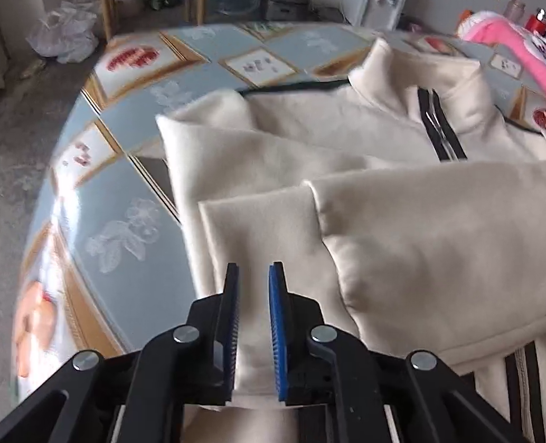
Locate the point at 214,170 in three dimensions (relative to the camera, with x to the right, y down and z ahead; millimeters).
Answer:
(-38, -33, 207)

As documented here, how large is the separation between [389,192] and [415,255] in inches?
1.85

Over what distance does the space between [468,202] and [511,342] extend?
0.386ft

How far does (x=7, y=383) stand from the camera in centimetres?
46.8

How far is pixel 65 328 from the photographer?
0.527 ft

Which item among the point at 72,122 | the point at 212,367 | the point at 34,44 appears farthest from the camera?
the point at 34,44

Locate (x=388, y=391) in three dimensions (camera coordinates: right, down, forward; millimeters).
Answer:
(29, 43, 71)

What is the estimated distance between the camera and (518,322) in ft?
0.58

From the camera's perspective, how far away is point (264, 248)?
0.590 feet

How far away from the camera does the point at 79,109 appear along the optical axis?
0.28 meters

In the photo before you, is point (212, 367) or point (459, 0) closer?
point (212, 367)

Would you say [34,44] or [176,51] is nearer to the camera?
[176,51]

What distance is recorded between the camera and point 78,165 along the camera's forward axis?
229mm

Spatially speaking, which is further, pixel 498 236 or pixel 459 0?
pixel 459 0

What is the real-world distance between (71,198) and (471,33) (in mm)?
834

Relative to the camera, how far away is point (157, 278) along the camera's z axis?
0.19 metres

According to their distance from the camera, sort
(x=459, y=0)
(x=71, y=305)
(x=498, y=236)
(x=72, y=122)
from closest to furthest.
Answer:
1. (x=71, y=305)
2. (x=498, y=236)
3. (x=72, y=122)
4. (x=459, y=0)

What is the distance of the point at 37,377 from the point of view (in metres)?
0.14

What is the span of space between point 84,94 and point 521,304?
17.87 inches

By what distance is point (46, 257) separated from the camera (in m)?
0.19

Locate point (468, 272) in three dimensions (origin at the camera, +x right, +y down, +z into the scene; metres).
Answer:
(0.139, 0.039, 0.199)

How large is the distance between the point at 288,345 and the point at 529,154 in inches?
16.04

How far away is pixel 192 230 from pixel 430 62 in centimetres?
34.7
